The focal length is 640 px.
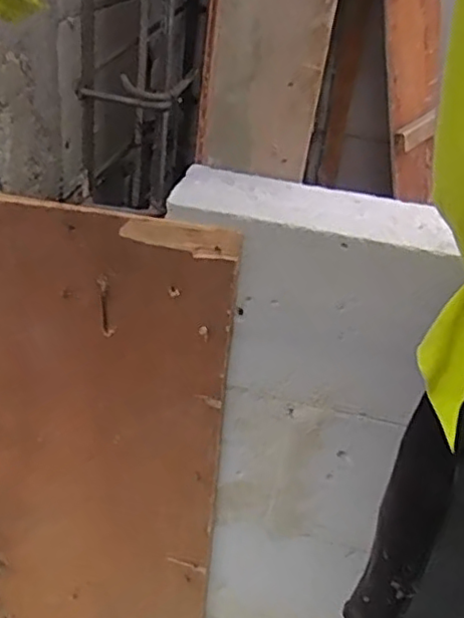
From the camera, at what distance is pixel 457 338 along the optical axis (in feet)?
1.568

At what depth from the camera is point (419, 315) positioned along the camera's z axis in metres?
0.587

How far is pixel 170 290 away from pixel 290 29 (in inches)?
10.23

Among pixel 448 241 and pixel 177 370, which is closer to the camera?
pixel 448 241

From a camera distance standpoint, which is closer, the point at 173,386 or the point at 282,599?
the point at 173,386

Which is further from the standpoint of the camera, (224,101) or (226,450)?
(226,450)

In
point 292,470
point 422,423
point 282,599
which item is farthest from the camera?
point 282,599

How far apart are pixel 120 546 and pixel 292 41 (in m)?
0.646

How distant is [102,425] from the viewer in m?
0.730

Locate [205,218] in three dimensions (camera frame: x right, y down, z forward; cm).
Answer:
(-2.4, -8.2, 57.3)

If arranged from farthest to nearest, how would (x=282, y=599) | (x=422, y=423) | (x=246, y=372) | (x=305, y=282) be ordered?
(x=282, y=599), (x=246, y=372), (x=305, y=282), (x=422, y=423)

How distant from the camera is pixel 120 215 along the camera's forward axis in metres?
0.585

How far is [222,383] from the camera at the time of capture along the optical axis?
0.669 metres

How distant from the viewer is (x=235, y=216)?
57.1 cm

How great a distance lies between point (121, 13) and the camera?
75.8 centimetres

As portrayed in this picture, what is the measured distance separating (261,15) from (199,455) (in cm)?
46.6

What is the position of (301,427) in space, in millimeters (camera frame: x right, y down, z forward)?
(74, 127, 690)

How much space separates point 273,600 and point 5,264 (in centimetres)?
55.3

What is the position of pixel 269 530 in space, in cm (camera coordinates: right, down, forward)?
(4.5, 27.0, 78.7)

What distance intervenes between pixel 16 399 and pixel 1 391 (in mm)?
20

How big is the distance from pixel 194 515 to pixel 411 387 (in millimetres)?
329

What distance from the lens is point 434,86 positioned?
175.7 centimetres

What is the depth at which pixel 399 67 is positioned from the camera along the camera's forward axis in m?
1.665
